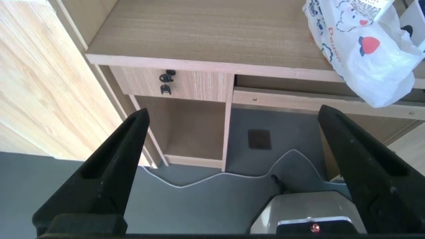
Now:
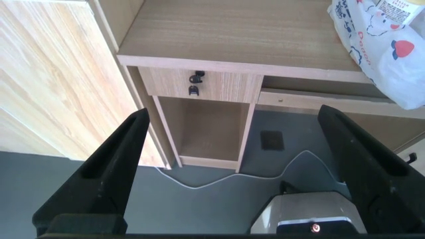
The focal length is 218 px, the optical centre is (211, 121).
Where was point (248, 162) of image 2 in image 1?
[234, 162]
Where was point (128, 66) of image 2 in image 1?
[100, 65]
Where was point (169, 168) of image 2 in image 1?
[155, 167]
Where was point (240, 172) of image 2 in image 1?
[226, 171]
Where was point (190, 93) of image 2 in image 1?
[163, 92]
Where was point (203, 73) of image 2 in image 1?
[174, 72]
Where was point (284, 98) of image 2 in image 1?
[258, 97]
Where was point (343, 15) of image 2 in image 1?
[316, 13]
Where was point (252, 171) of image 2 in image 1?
[238, 170]
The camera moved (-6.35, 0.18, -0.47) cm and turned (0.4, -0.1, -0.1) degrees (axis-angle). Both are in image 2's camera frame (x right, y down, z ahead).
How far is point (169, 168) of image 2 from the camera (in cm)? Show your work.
In image 1: (155, 167)
Lens distortion: small
With the camera's turn undone = (155, 167) rotated by (-0.4, 0.1, 0.1) degrees = (155, 168)
Disparity in x = 155 − 169 = -14 px
Pixels from centre = 155 − 211 = -56 px
Depth = (focal length × move right − pixels from centre × move ahead) ÷ disparity = (218 × (-6.35) − (-56) × (-0.47)) ÷ (-14) = (-1384.3 − 26.32) ÷ (-14) = -1410.62 ÷ (-14) = 100.8 cm
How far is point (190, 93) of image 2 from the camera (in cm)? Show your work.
In image 1: (163, 92)
Lens distortion: small
With the camera's turn undone = (163, 92) rotated by (-0.4, 0.1, 0.1) degrees = (163, 93)
Disparity in x = 163 − 190 = -27 px
Pixels from centre = 163 − 211 = -48 px
Depth = (focal length × move right − pixels from centre × move ahead) ÷ disparity = (218 × (-6.35) − (-48) × (-0.47)) ÷ (-27) = (-1384.3 − 22.56) ÷ (-27) = -1406.86 ÷ (-27) = 52.1 cm
